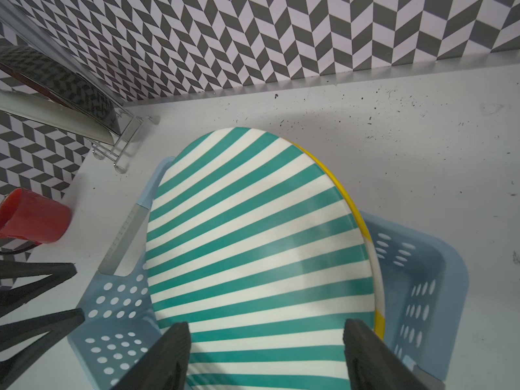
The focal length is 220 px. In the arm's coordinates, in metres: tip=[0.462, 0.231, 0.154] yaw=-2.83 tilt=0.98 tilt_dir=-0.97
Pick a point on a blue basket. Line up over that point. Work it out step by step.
Blue basket: pixel (422, 266)
Going straight down, the gripper lands at: (294, 323)
Error right in the picture ≈ 0.096 m
Error up in the picture ≈ 0.038 m
Picture right, in the arm's axes = (cos(yaw), sin(yaw)) = (cos(-2.83), sin(-2.83)) = (-0.952, -0.307)
Picture up, in the arm's axes = (-sin(yaw), cos(yaw)) = (0.307, -0.952)
Move = error right · picture right + error up · picture up = 0.096 · (-0.952, -0.307) + 0.038 · (0.307, -0.952) = (-0.080, -0.066) m
Target = tip + move = (0.462, 0.231) + (-0.080, -0.066) = (0.382, 0.165) m
Distance to move = √((-0.080)² + (-0.066)²) = 0.104 m
Lined up before moving (within 0.02 m)? 0.104 ≥ 0.02, so no
